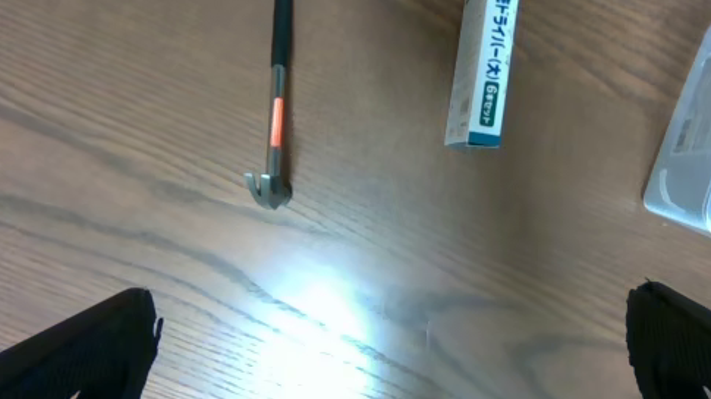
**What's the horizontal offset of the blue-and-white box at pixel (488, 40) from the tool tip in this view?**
Right 0.060 m

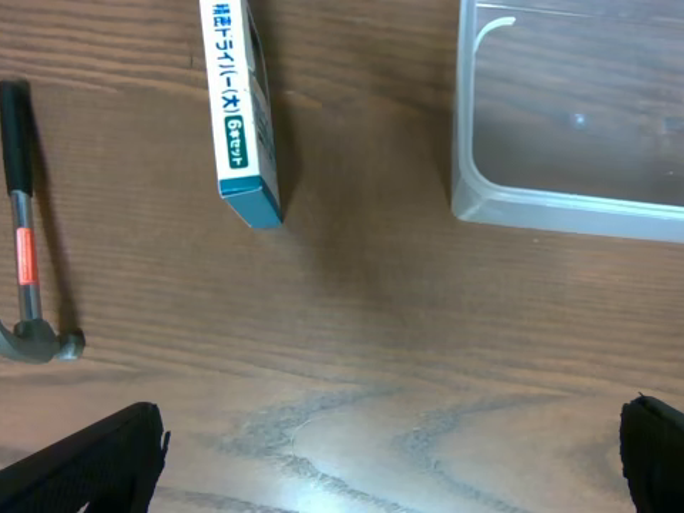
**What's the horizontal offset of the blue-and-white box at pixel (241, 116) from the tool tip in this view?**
Left 0.076 m

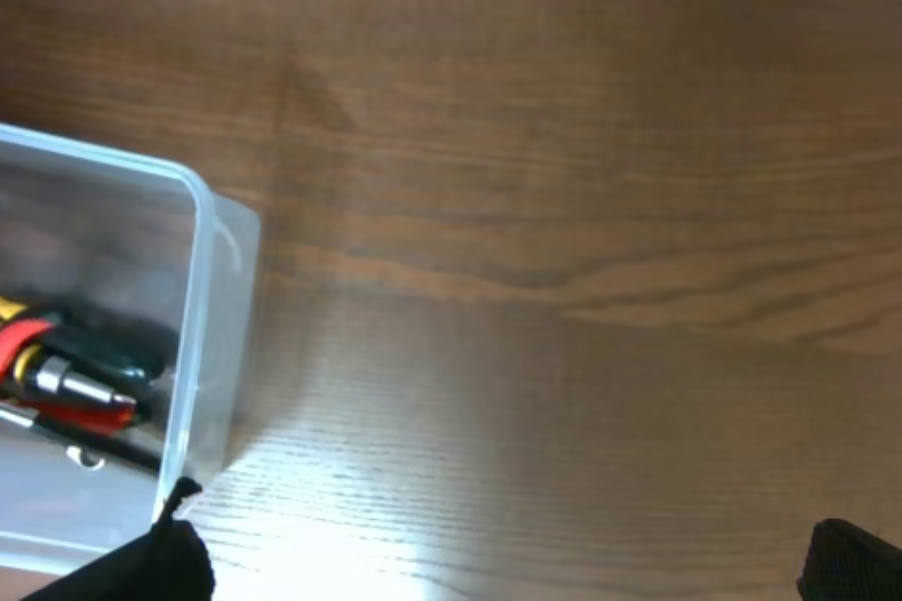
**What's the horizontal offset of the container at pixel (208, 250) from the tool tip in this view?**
Left 0.122 m

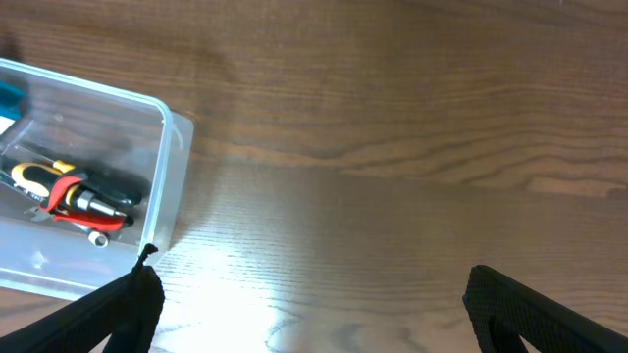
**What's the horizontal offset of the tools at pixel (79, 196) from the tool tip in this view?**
Left 0.241 m

